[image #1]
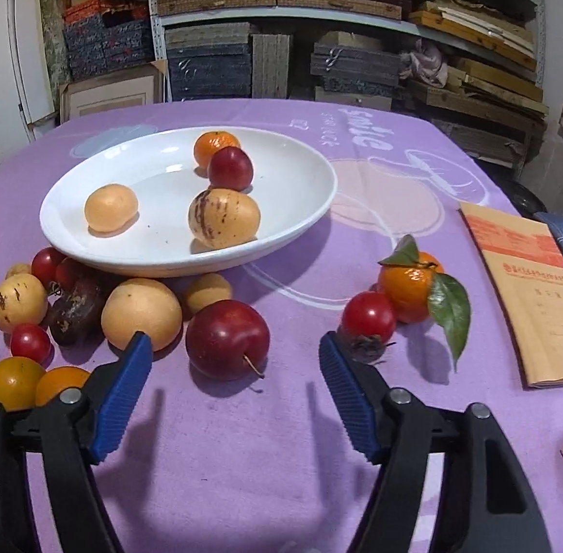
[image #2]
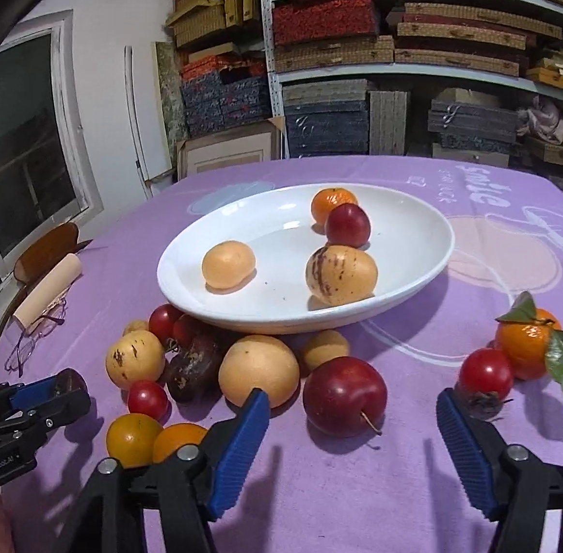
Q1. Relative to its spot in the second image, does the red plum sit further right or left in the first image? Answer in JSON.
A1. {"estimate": "left"}

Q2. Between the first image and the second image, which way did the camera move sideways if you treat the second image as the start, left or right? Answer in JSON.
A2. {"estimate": "right"}

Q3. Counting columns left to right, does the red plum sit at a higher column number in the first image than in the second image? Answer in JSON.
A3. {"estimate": "no"}

